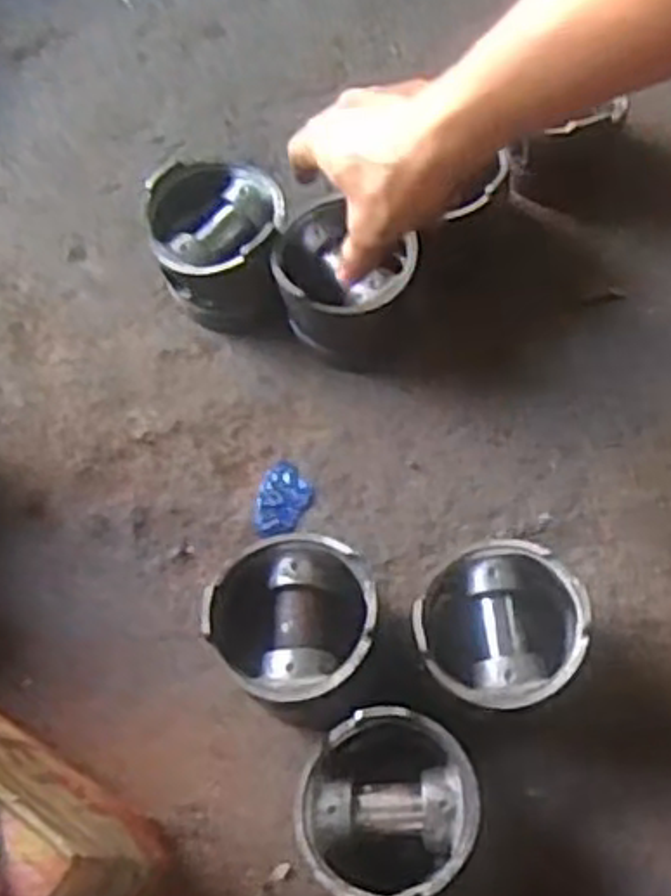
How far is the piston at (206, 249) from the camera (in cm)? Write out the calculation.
Opposite edges: (221, 161), (221, 335)
Real span ≈ 12.2 cm
Span in the image = 335 - 161 = 174 px
Focal length ≈ 1040 px
Depth = focal length × real span / span in the image = 1040 × 12.2 / 174 = 72.9 cm
